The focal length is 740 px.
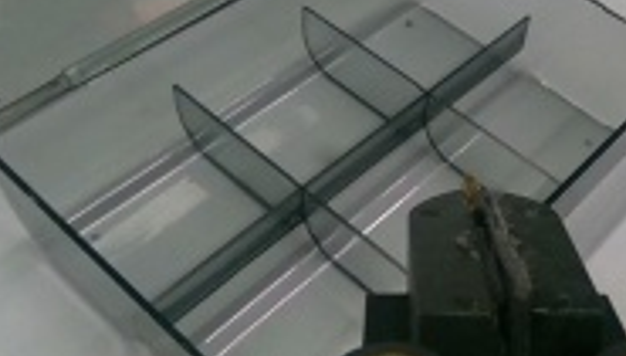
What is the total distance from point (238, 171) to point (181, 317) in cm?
5.4

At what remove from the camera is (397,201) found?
0.817ft

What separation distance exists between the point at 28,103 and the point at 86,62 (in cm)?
2.0

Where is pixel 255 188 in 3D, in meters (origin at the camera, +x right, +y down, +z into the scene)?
(-0.018, 0.004, 0.245)

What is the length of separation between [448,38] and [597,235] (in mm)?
105

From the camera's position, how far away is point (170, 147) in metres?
0.260

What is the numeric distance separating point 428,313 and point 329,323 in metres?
0.145

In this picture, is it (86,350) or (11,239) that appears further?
(11,239)

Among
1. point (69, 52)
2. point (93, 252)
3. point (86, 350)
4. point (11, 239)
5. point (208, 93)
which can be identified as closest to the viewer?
point (93, 252)

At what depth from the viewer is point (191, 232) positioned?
0.242 m

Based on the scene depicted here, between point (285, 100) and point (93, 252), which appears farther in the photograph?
point (285, 100)

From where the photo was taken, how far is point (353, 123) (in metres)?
0.272

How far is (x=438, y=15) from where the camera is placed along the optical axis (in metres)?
0.312

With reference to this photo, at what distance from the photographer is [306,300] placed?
0.740 ft

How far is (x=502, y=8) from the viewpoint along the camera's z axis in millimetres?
283

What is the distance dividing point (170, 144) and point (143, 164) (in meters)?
0.012

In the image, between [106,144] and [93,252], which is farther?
[106,144]

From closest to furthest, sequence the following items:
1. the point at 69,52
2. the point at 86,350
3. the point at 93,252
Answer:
the point at 93,252 → the point at 86,350 → the point at 69,52

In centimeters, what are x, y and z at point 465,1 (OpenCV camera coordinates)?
(6.2, -7.0, 29.6)

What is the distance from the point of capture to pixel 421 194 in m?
0.252

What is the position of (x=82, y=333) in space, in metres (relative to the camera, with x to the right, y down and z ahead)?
(-0.066, 0.046, 0.221)

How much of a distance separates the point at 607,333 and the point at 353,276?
0.502 ft

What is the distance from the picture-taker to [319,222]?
22.6cm
